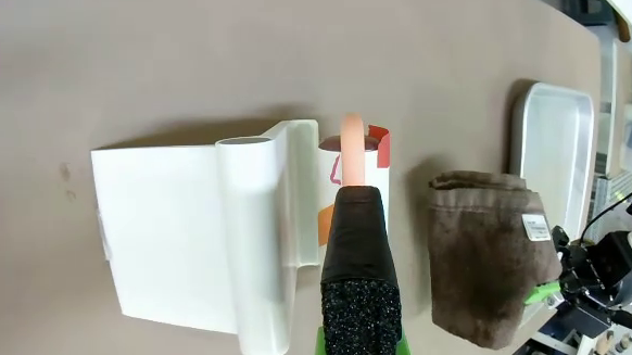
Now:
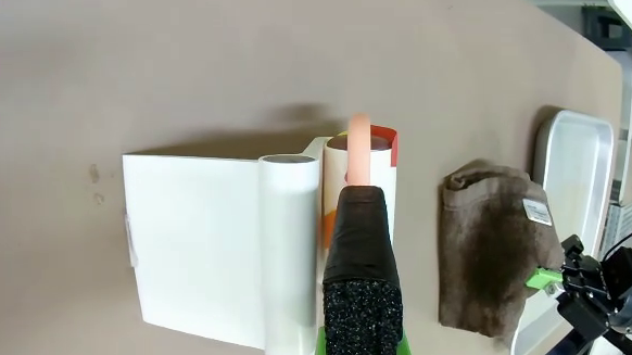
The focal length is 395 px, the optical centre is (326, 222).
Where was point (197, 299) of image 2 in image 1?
[170, 287]
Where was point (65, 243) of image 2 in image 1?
[41, 242]
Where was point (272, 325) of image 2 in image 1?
[241, 308]
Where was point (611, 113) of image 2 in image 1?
[591, 86]
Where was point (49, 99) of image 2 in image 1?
[17, 103]
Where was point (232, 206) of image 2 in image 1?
[196, 193]
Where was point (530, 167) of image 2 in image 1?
[507, 141]
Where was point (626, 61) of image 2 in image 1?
[605, 35]
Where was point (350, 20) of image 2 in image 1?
[310, 3]
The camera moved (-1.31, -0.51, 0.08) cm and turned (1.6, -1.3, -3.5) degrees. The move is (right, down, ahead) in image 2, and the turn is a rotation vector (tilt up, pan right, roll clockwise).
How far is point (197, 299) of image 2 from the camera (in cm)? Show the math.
Match in image 1: (170, 287)
Lens distortion: too large to triangulate
Depth ≈ 20.4 cm
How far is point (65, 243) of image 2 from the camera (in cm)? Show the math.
Match in image 1: (41, 242)
Lens distortion: too large to triangulate
Depth ≈ 18.6 cm
